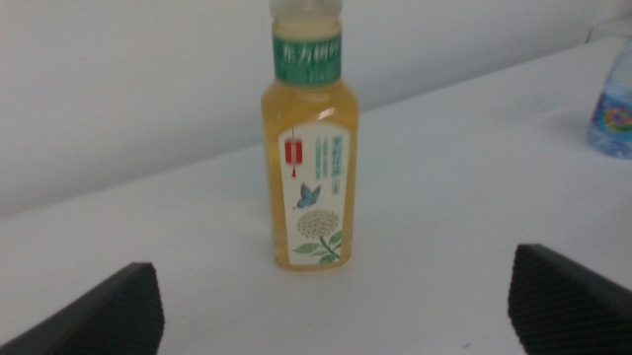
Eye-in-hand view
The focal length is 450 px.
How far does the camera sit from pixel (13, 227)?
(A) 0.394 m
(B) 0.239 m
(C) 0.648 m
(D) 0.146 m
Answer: A
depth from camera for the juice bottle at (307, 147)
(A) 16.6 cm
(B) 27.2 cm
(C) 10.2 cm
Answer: B
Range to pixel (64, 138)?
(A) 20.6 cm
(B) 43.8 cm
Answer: B
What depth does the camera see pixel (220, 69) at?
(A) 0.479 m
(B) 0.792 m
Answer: A
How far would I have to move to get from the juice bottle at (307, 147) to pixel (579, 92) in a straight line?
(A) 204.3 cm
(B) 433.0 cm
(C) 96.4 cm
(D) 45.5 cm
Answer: D
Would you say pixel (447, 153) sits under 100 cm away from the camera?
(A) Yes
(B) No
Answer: A
